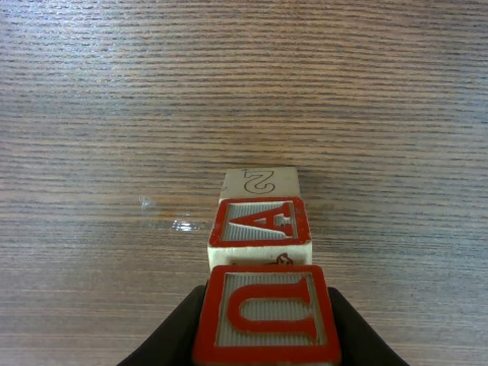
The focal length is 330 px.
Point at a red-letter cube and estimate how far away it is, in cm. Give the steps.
Position in the image: (265, 320)
Endpoints: (200, 315), (331, 315)
Size in pixels = 331 - 200 = 131 px
Real size ≈ 3.0 cm
Distance = focal length * real size / size in pixels = 330 * 3.0 / 131 = 7.6 cm
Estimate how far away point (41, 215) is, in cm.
15.8
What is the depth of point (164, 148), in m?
0.143
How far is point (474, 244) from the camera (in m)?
0.164
